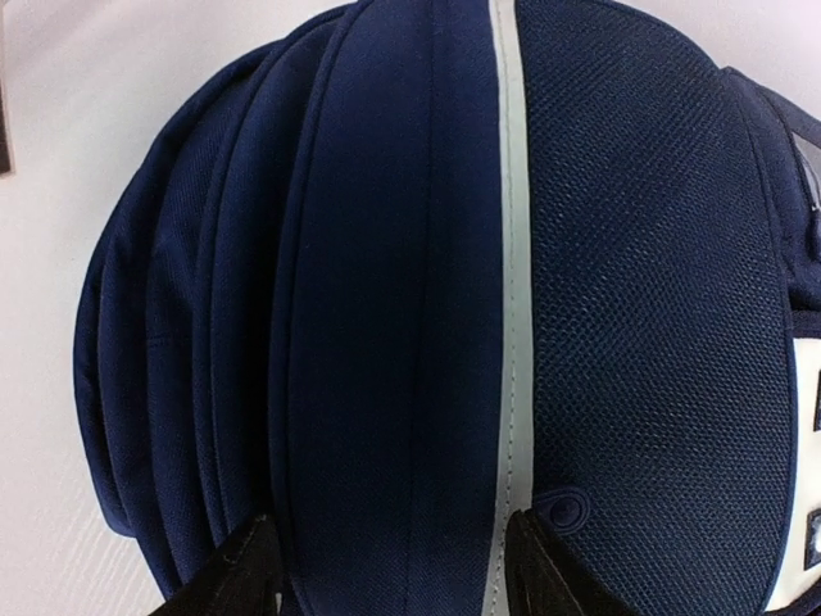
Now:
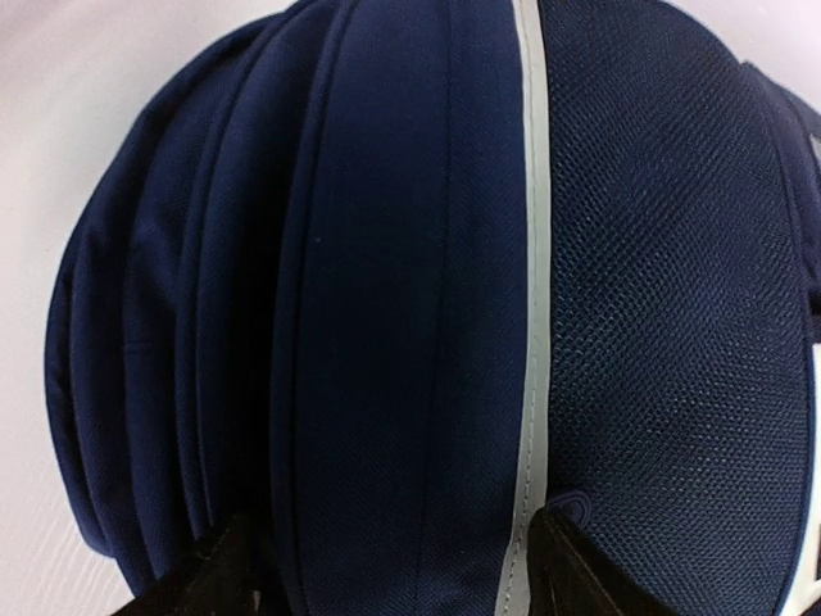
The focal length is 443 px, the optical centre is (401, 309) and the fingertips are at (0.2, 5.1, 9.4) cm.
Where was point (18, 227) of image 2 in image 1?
[46, 237]
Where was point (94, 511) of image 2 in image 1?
[117, 492]
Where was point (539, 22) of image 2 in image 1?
[517, 39]
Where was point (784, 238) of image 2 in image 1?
[762, 236]
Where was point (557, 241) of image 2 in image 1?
[538, 239]
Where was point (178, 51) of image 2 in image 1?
[191, 74]
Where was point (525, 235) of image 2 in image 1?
[501, 234]
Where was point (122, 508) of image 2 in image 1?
[143, 485]
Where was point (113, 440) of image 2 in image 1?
[137, 427]
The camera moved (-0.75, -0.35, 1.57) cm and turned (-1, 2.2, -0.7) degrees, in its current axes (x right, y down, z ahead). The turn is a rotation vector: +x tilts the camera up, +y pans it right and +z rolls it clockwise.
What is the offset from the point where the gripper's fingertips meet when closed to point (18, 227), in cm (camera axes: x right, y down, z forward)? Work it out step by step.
Match in image 1: (46, 237)
Lens distortion: too large to triangulate
Depth ≈ 17.1 cm
Right of the camera ≈ -20.3 cm
Down from the camera ≈ -4.3 cm
From the fingertips = (right, down, depth) - fingertips = (-20.3, -4.3, 17.1) - (0.2, 5.1, 9.4) = (-20.5, -9.4, 7.7) cm
Would closing now pinch that exact spot? no
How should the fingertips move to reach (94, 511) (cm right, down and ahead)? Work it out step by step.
Match in image 1: (117, 492)
Lens distortion: too large to triangulate
Depth ≈ 11.6 cm
Right of the camera ≈ -10.6 cm
Down from the camera ≈ 7.0 cm
From the fingertips = (right, down, depth) - fingertips = (-10.6, 7.0, 11.6) - (0.2, 5.1, 9.4) = (-10.8, 1.9, 2.2) cm
Would closing now pinch that exact spot? no
